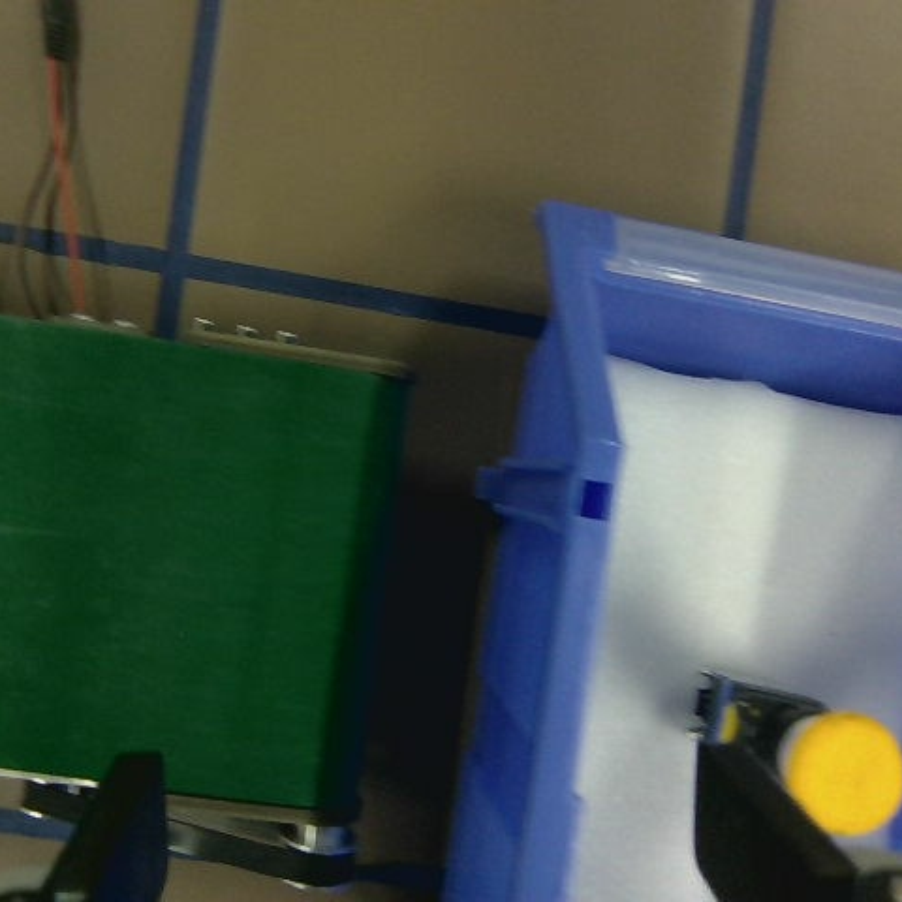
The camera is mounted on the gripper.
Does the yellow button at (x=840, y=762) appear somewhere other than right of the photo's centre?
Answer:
no
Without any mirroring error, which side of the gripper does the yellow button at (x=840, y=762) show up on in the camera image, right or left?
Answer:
right
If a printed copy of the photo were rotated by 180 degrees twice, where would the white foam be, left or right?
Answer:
right
